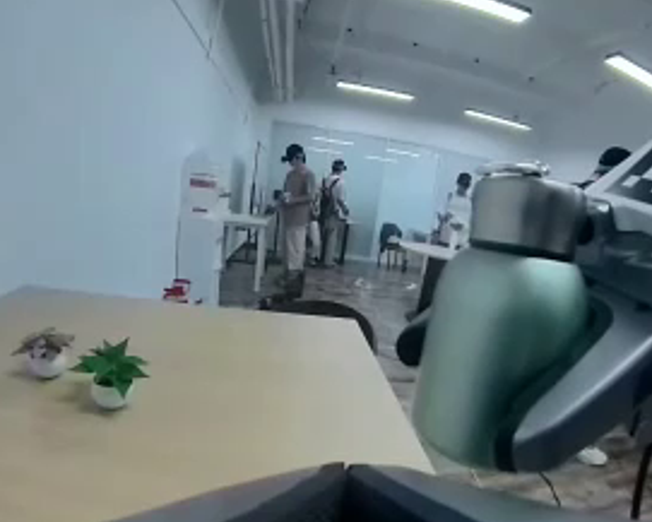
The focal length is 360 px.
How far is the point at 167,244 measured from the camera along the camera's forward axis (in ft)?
7.815

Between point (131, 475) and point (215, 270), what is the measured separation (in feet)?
8.508

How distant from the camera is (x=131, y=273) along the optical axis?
181.9 cm

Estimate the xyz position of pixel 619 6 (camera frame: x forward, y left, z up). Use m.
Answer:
(2.720, -2.988, 2.725)

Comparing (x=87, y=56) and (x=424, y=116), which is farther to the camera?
(x=424, y=116)

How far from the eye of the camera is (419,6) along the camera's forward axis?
12.931ft

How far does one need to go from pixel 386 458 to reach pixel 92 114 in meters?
1.532

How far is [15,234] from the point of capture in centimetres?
89.0

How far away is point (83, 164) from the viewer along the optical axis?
1251mm

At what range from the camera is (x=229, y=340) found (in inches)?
31.62

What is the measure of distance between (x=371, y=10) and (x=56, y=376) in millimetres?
5249

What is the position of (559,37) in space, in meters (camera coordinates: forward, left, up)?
(3.720, -2.885, 2.876)

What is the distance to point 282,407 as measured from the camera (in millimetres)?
567

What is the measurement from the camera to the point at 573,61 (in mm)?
4123

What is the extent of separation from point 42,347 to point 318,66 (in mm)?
5762

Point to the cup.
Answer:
[508, 350]

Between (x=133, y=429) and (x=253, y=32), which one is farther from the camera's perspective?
(x=253, y=32)

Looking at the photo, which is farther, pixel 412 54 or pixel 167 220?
pixel 412 54
